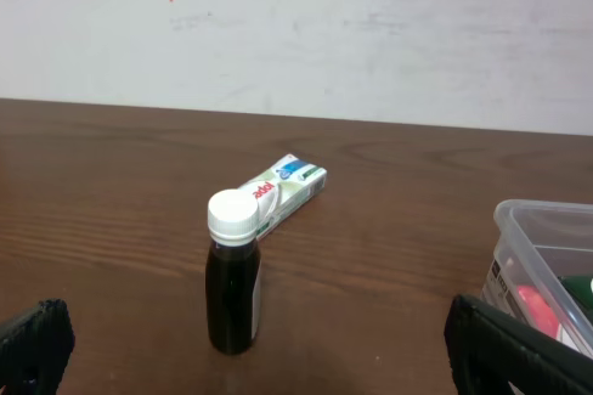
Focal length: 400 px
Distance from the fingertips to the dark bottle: 139 millimeters.
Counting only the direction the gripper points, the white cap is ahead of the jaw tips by 122 millimeters.
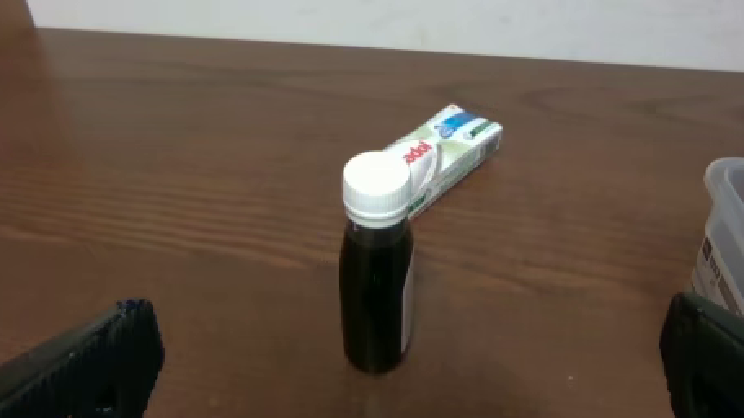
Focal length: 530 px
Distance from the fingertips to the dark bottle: 139 millimeters.
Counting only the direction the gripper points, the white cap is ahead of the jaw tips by 124 millimeters.
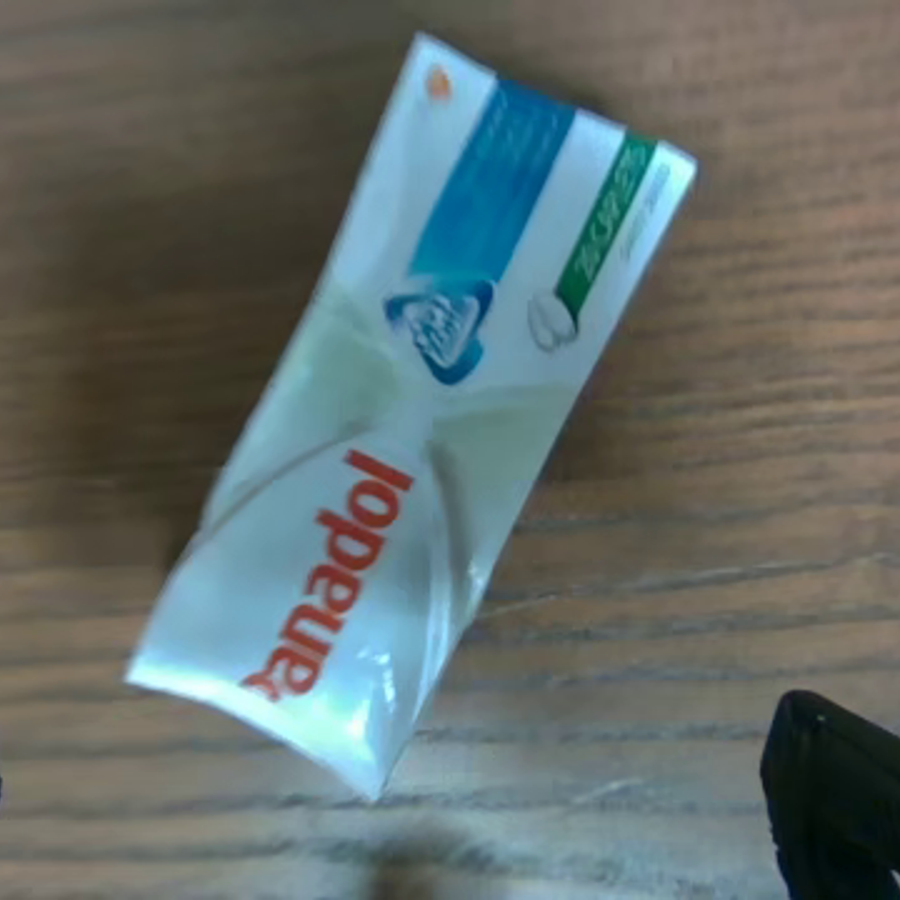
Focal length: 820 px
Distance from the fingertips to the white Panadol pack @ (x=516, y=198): 91 millimeters.
